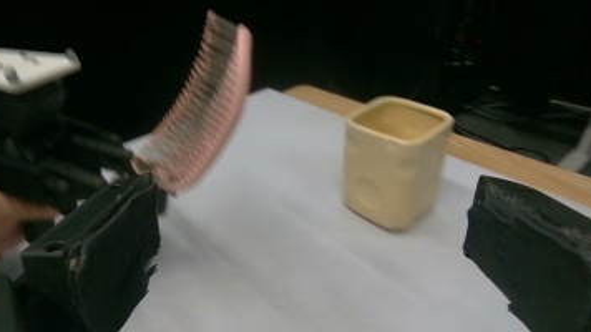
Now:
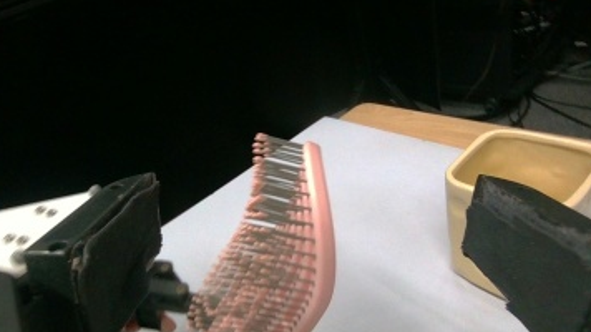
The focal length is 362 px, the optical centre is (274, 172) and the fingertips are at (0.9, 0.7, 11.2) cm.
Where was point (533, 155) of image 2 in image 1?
[411, 119]
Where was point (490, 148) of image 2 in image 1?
[385, 111]
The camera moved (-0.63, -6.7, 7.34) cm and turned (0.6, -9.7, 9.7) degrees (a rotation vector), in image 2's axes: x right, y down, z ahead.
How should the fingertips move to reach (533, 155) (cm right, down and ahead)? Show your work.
Match in image 1: (411, 119)
Lens distortion: small
With the camera's turn undone = (411, 119) rotated by (-0.6, 9.7, -9.7) degrees = (474, 89)
Parallax in y = 89 − 155 = -66 px
Pixels from centre = 89 − 172 = -83 px
Depth = (focal length × move down − pixels from centre × move ahead) / parallax = (362 × (-6.7) − (-83) × 7.34) / (-66) = (-2425.4 − (-609.22)) / (-66) = -1816.18 / (-66) = 27.5 cm
Right of the camera ≈ 19.8 cm
Down from the camera ≈ -1.3 cm
Offset = (right, down, depth) − fingertips = (19.8, -1.3, 27.5) − (0.9, 0.7, 11.2) = (18.9, -2.0, 16.3) cm
Would closing now pinch that exact spot? no
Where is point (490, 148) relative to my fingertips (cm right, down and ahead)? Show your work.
Match in image 1: (385, 111)
Lens distortion: small
With the camera's turn undone = (385, 111) rotated by (-0.6, 9.7, -9.7) degrees = (443, 87)
Parallax in y = 87 − 148 = -61 px
Pixels from centre = 87 − 172 = -85 px
Depth = (focal length × move down − pixels from centre × move ahead) / parallax = (362 × (-6.7) − (-85) × 7.34) / (-61) = (-2425.4 − (-623.9)) / (-61) = -1801.5 / (-61) = 29.5 cm
Right of the camera = (x − centre x) × depth / focal length = (490 − 274) × 29.5 / 362 = 17.6 cm
Down from the camera = (y − centre y) × depth / focal length = (148 − 172) × 29.5 / 362 = -2.0 cm
Offset = (right, down, depth) − fingertips = (17.6, -2.0, 29.5) − (0.9, 0.7, 11.2) = (16.7, -2.7, 18.3) cm
Would closing now pinch that exact spot? no
